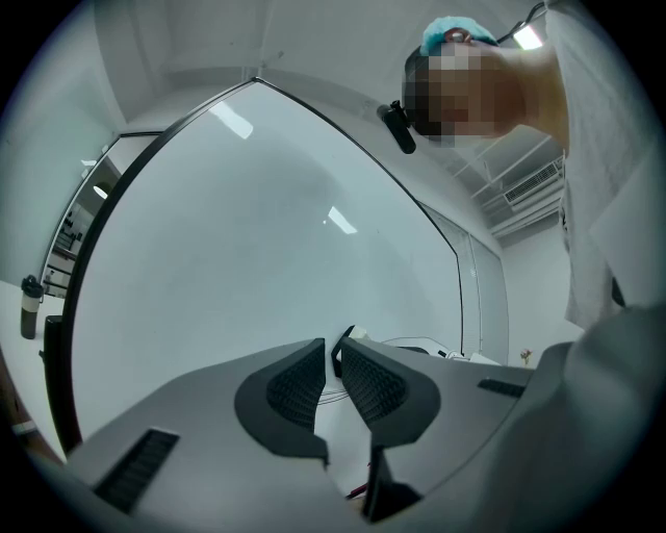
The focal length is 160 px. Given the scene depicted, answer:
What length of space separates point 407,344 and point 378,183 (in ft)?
1.276

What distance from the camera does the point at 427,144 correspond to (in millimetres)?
1704

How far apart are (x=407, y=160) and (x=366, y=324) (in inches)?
78.13

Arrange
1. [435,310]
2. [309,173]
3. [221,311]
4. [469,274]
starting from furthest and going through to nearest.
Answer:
[469,274] → [435,310] → [309,173] → [221,311]

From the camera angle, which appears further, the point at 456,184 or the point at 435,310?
the point at 456,184

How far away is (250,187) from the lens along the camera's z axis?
18.7 cm

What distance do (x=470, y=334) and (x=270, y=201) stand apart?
1781 mm

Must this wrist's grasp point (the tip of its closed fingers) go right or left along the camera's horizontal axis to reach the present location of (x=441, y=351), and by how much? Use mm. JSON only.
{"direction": "right", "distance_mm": 149}

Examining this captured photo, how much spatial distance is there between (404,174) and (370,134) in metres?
0.614

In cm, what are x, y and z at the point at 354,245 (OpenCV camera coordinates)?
(3.9, -3.6, 28.2)

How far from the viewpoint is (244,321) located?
0.154 metres

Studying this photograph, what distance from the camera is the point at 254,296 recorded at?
167 millimetres

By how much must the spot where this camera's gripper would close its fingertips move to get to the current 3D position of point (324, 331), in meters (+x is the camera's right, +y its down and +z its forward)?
(-0.020, 0.040, 0.100)

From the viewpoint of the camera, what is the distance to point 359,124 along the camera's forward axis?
4.755 feet

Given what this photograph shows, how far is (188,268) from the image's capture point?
13.0cm

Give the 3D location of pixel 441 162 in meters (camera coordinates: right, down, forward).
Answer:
(1.635, -1.537, 1.841)

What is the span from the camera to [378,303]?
289mm

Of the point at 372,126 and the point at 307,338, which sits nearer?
the point at 307,338

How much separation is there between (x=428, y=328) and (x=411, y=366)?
446mm

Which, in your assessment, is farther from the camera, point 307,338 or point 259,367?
point 307,338

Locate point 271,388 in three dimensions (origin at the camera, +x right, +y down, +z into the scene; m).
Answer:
(-0.026, 0.053, 0.054)

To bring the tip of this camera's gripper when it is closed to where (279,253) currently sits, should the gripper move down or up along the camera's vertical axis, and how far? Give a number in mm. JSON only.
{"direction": "up", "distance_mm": 68}

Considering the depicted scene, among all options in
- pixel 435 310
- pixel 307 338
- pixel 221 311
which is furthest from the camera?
pixel 435 310

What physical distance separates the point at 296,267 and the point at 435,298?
0.496m

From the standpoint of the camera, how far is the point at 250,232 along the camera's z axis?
7.01 inches

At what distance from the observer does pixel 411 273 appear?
39.6cm

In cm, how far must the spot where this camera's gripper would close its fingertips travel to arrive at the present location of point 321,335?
10.9
